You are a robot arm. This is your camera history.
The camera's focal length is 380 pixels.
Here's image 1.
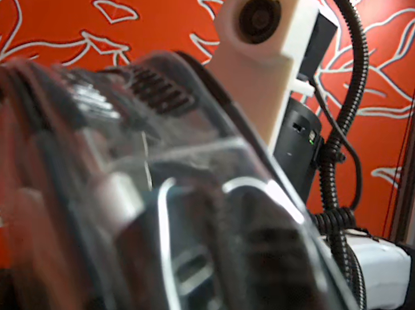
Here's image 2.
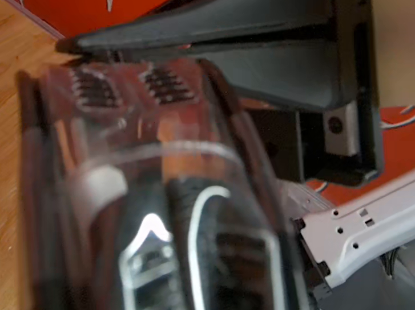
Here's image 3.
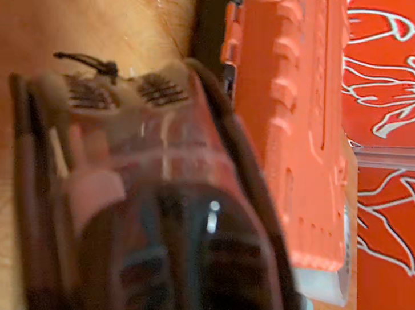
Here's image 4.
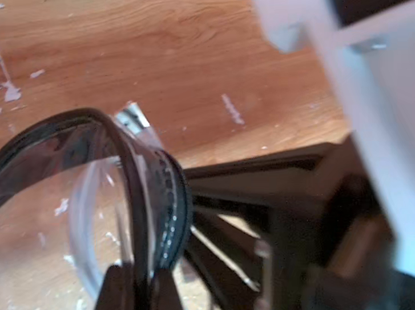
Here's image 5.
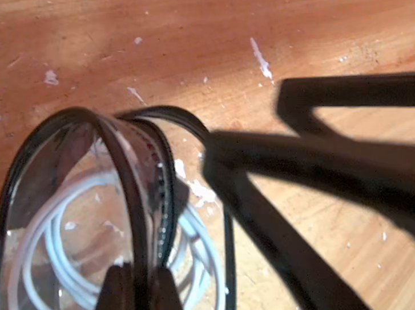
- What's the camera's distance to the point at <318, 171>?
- 4 inches
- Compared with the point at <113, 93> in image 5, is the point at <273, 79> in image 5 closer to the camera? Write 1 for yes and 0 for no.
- 0
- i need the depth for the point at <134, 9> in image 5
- 7 inches
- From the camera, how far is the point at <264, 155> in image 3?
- 7 inches
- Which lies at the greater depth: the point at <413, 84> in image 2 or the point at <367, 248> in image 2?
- the point at <367, 248> in image 2
